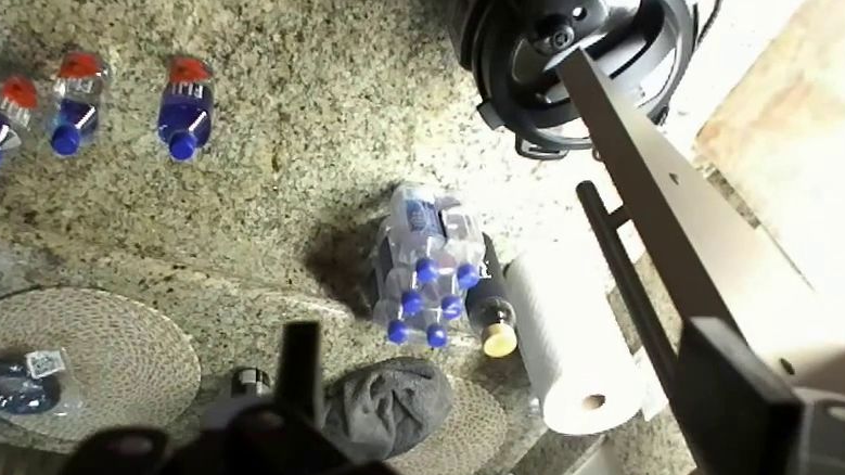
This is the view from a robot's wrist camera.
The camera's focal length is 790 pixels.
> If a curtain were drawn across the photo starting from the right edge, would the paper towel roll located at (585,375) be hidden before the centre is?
Yes
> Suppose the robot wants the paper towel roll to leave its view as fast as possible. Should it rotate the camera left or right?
Left
